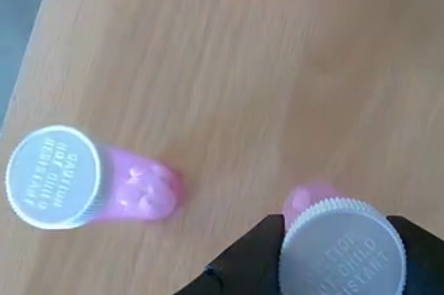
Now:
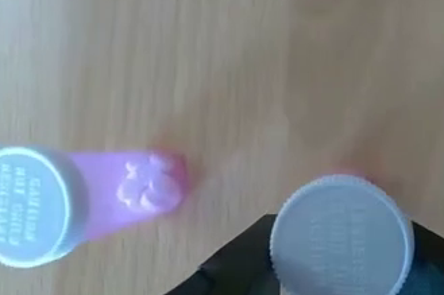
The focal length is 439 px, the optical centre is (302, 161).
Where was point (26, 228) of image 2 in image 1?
[55, 195]
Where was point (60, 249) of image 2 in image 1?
[77, 220]
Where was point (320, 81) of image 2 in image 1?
[314, 128]
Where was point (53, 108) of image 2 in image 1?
[71, 109]
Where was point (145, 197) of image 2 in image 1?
[144, 199]
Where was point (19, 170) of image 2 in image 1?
[61, 145]
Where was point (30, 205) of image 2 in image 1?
[64, 176]
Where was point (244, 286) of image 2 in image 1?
on the gripper
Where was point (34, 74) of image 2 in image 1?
[61, 77]
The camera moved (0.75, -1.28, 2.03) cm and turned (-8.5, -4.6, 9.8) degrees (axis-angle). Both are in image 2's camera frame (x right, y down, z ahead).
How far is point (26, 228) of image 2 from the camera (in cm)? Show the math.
Same point in image 1: (55, 195)
Lens distortion: small
With the camera's turn undone = (55, 195) rotated by (8.5, 4.6, -9.8) degrees = (104, 167)
Parallax in x = 104 - 26 = 78 px
Pixels from centre = 104 - 302 = -198 px
Depth = (focal length * move right - pixels from centre * move ahead) / parallax = (439 * 0.75 - (-198) * 2.03) / 78 = (329.25 - (-401.94)) / 78 = 731.19 / 78 = 9.4 cm
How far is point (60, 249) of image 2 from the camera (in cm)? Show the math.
Same point in image 1: (77, 220)
Lens distortion: small
With the camera's turn undone = (77, 220) rotated by (8.5, 4.6, -9.8) degrees = (130, 186)
Parallax in x = 130 - 60 = 70 px
Pixels from centre = 130 - 302 = -172 px
Depth = (focal length * move right - pixels from centre * move ahead) / parallax = (439 * 0.75 - (-172) * 2.03) / 70 = (329.25 - (-349.16)) / 70 = 678.41 / 70 = 9.7 cm
